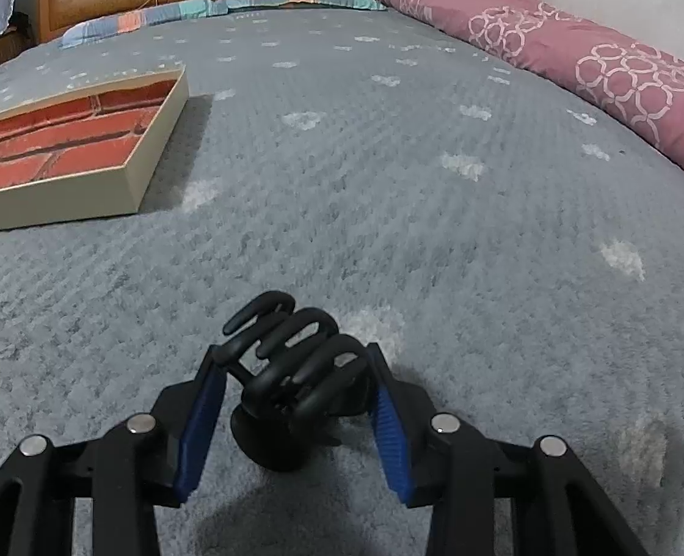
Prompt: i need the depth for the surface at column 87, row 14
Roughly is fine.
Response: 112 cm

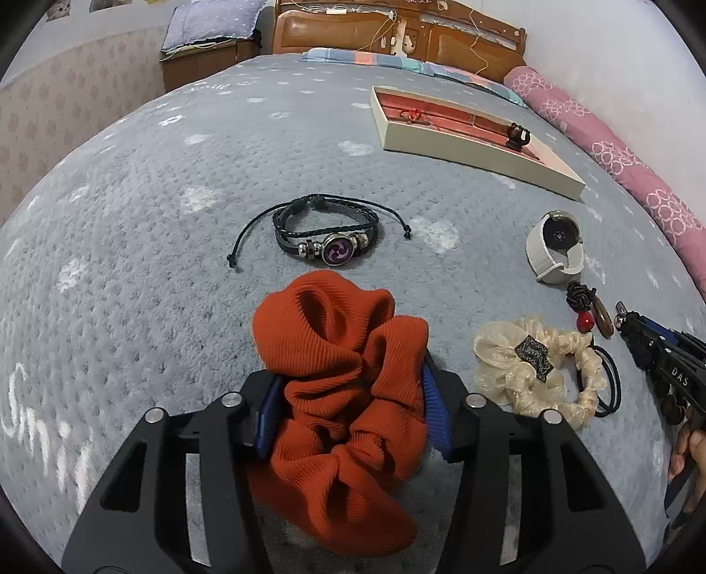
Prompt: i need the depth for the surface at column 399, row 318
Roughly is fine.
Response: 10 cm

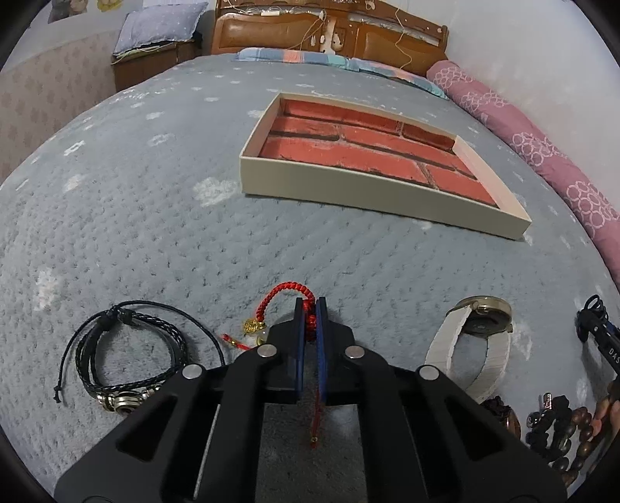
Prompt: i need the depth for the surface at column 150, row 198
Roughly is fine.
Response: 17 cm

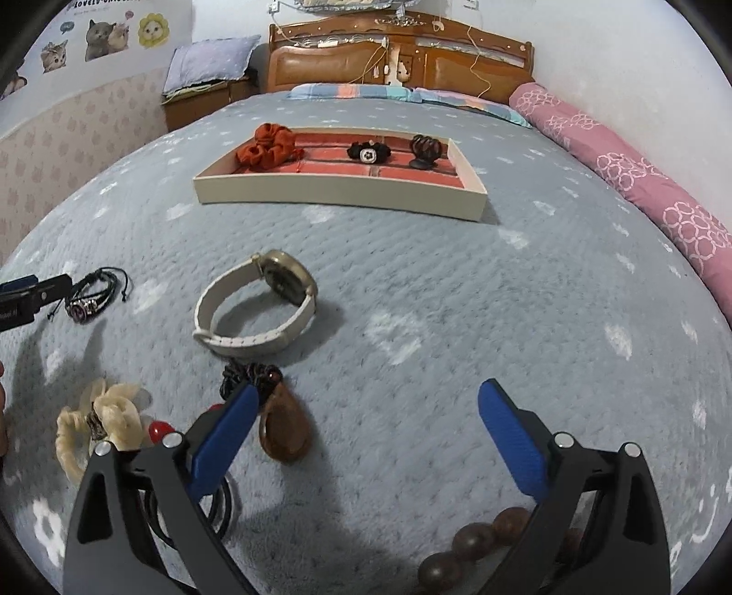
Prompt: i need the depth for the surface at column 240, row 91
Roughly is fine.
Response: 131 cm

